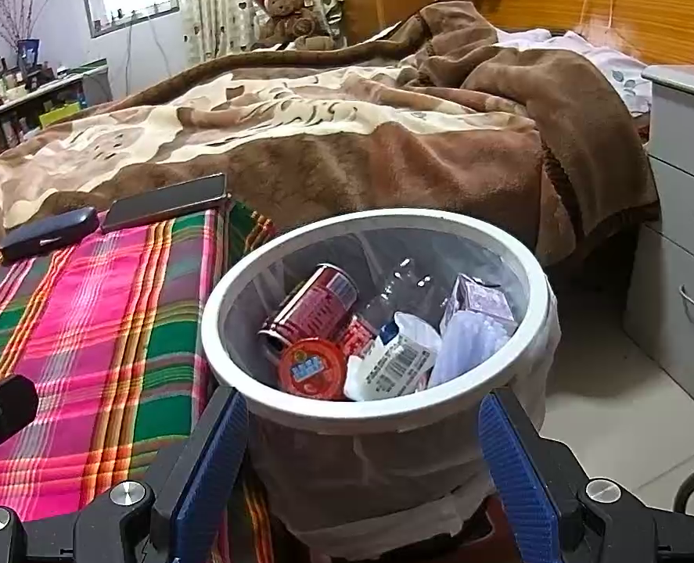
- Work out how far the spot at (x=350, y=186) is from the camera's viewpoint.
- The spot at (x=350, y=186) has a depth from the camera of 73.6 centimeters.
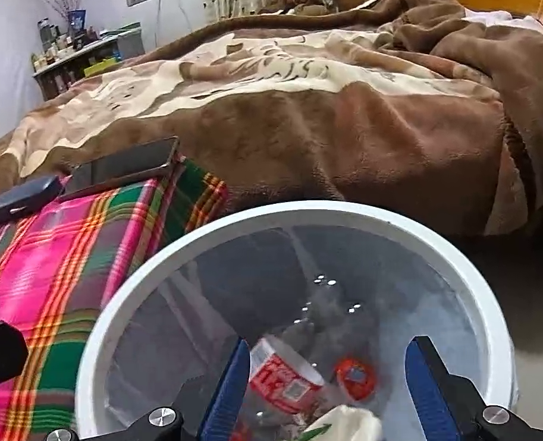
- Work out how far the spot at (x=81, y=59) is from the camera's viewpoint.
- The spot at (x=81, y=59) has a depth from the camera of 218.9 centimeters.
